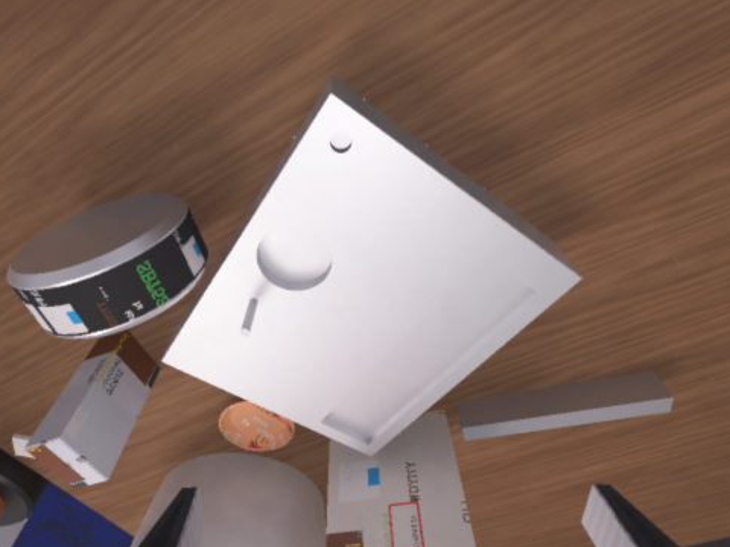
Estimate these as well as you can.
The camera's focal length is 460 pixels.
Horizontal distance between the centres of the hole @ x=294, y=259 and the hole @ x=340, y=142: 2.4 in
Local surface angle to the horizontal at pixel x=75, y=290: 8°
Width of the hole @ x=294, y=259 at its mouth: 1.5 in
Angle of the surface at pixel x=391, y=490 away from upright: 0°
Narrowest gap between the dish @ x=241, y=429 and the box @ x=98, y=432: 2.1 in
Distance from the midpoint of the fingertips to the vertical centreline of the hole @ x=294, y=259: 1.6 in
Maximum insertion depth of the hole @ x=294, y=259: 0.3 in
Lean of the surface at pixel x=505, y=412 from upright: 0°
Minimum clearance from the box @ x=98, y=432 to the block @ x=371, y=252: 1.4 in
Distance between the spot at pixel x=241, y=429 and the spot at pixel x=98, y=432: 4.7 in
